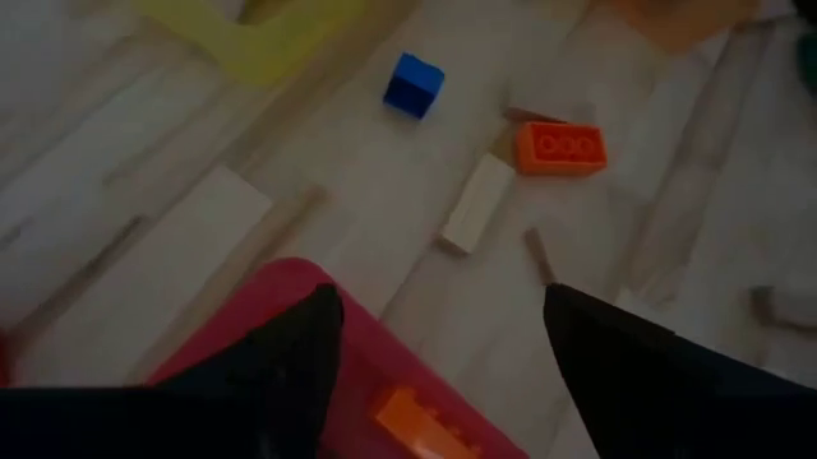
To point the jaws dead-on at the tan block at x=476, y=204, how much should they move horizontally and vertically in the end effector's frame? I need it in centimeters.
3.3 cm right and 2.2 cm down
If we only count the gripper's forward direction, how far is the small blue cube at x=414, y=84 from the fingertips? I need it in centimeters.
Approximately 18.7 cm
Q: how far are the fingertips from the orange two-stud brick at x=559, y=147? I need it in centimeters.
Approximately 22.6 cm
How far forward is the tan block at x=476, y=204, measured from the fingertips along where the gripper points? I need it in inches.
Approximately 6.8 in
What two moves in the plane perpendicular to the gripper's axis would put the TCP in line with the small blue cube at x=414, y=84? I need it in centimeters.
0.9 cm left and 5.4 cm up
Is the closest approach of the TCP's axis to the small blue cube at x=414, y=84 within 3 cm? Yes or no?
No
